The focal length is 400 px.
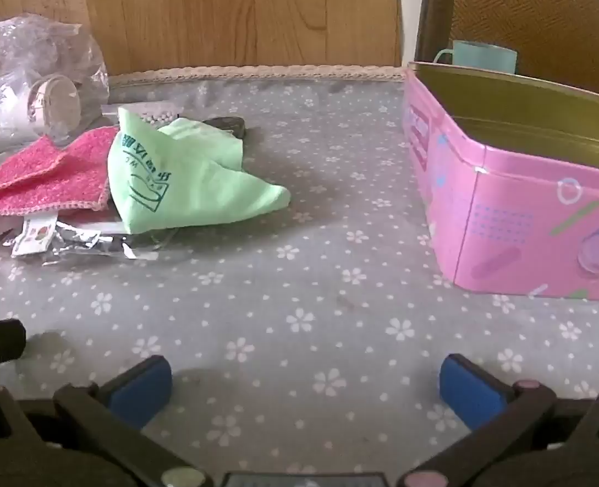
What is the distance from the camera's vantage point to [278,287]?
0.622 feet

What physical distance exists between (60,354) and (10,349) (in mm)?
25

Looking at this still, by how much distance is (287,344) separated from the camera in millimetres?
161

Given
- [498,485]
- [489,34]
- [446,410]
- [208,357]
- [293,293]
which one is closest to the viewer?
[498,485]

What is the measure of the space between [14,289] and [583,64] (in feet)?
2.30

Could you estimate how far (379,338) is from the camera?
162mm

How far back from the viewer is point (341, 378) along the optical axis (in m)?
0.15

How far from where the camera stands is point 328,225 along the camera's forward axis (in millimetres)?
235

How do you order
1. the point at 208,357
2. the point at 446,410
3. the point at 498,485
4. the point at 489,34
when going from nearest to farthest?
the point at 498,485
the point at 446,410
the point at 208,357
the point at 489,34

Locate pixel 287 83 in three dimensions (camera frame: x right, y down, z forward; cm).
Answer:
(-1.6, -21.5, 52.2)

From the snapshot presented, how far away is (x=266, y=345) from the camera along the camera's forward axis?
0.16 meters

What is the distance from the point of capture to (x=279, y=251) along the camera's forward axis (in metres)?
0.21

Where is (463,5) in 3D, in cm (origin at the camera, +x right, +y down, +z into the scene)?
(20.9, -31.2, 43.5)

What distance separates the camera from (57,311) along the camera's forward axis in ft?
0.57

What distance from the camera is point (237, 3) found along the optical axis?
46.6 centimetres

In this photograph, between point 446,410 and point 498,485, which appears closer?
point 498,485

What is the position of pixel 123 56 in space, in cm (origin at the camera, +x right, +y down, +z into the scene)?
(-24.9, -26.7, 50.0)

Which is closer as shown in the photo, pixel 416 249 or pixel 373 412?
pixel 373 412

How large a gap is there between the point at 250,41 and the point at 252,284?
423 mm

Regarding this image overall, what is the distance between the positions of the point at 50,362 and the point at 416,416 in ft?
0.49

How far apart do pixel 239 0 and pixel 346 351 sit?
48.2 cm

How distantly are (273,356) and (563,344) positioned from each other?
12.8 cm
